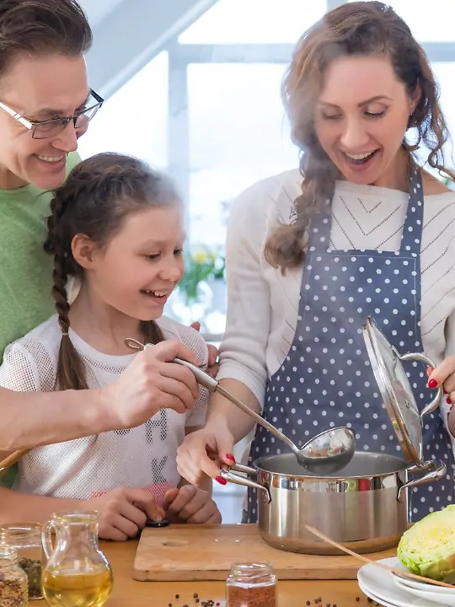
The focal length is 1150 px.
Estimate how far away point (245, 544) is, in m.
1.349
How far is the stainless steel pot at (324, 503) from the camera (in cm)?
133.9
